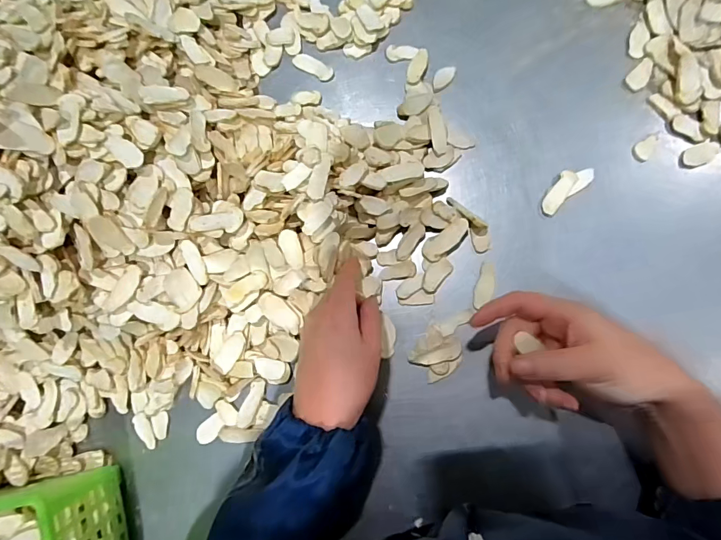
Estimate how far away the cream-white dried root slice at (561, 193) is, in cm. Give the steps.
Opposite edges: (574, 171), (543, 214)
True span: about 4.9 cm
Apparent span = sqrt((574 - 543)^2 + (214 - 171)^2) = 53 px
Focal length: about 420 px
Distance = focal length * true span / apparent span = 420 * 4.9 / 53 = 38.8 cm
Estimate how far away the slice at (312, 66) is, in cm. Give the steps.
Opposite edges: (294, 56), (333, 77)
True span: about 4.6 cm
Apparent span = sqrt((333 - 294)^2 + (77 - 56)^2) = 44 px
Distance = focal length * true span / apparent span = 420 * 4.6 / 44 = 43.9 cm
